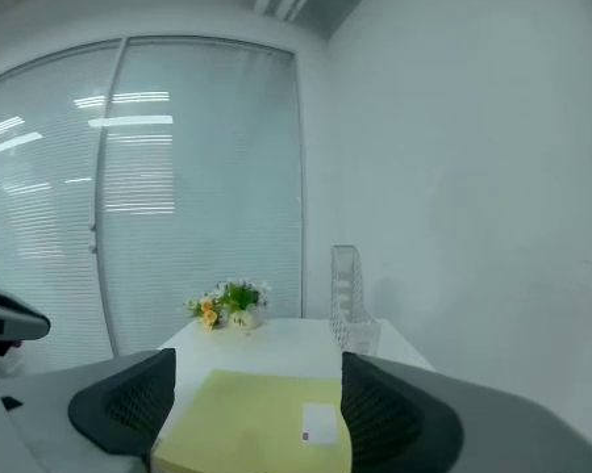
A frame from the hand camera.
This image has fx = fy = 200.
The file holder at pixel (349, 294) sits 65 centimetres from the camera.
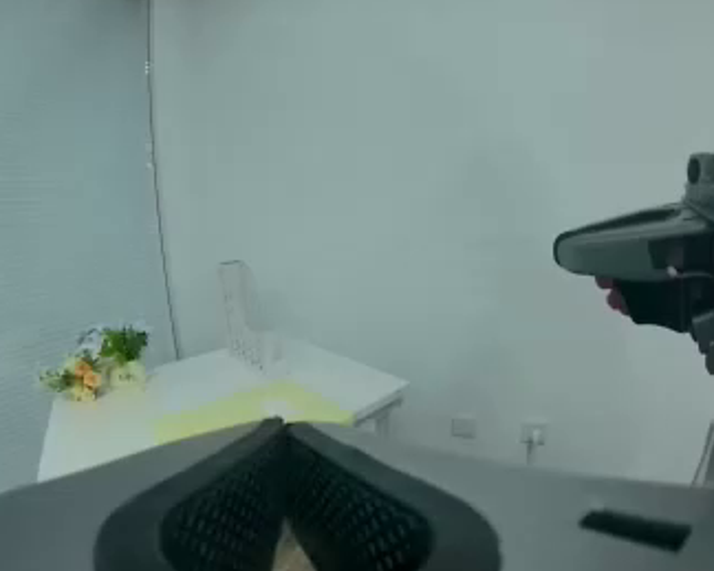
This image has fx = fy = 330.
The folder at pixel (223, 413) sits 61 centimetres from the camera.
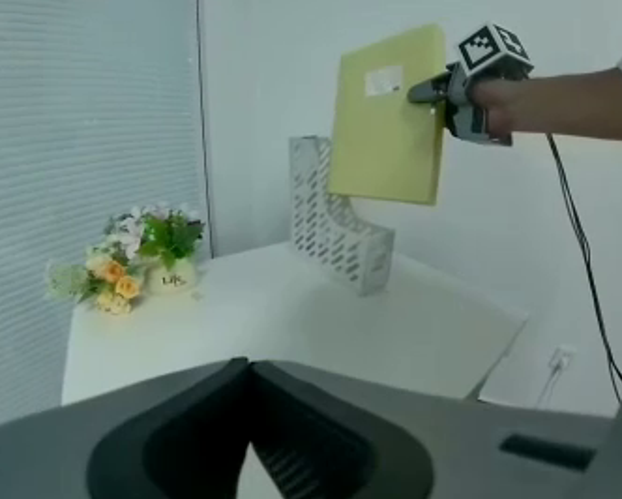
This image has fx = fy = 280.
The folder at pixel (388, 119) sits 50 centimetres from the camera.
